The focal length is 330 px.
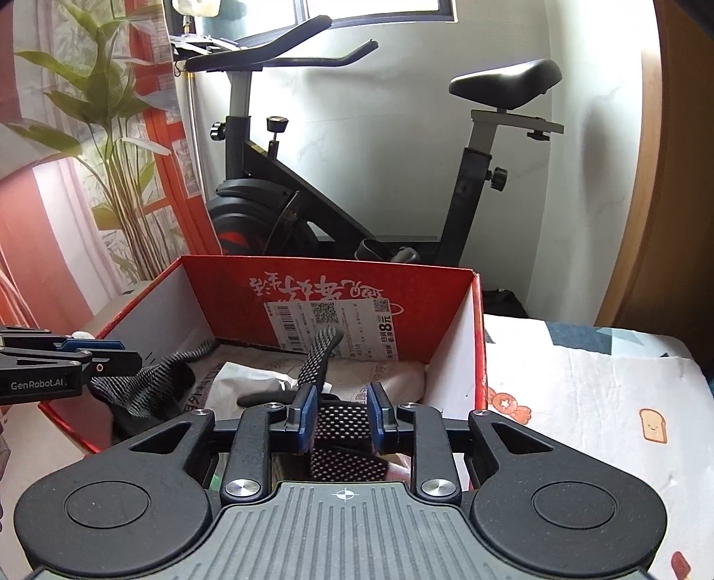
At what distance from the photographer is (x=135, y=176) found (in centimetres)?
55.1

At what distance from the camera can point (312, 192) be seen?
2.598 ft

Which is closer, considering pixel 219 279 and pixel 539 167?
pixel 219 279

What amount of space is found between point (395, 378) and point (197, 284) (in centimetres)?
23.8

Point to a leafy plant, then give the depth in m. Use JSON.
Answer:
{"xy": [102, 124], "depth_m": 0.439}

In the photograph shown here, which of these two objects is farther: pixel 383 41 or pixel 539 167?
pixel 539 167

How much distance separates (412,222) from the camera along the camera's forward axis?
1.045 m

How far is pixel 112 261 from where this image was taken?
54.4 cm

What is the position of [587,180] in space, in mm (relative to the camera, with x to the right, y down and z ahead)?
(514, -275, 513)

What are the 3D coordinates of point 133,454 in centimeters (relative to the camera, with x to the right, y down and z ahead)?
(-4.8, 3.3, 6.1)

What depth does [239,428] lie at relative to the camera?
0.264ft

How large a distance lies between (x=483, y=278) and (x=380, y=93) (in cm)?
70.3

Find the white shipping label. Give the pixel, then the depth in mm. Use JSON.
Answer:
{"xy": [352, 318], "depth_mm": 315}

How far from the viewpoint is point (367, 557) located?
41 mm

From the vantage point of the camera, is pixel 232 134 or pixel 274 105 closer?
pixel 232 134

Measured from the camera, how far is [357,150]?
96.1 centimetres

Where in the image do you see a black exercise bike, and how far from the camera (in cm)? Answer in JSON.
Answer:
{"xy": [314, 192], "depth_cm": 79.5}

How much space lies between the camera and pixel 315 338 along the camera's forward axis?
1.127 ft

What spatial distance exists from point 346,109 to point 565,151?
0.644m

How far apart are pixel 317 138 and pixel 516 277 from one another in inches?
32.33
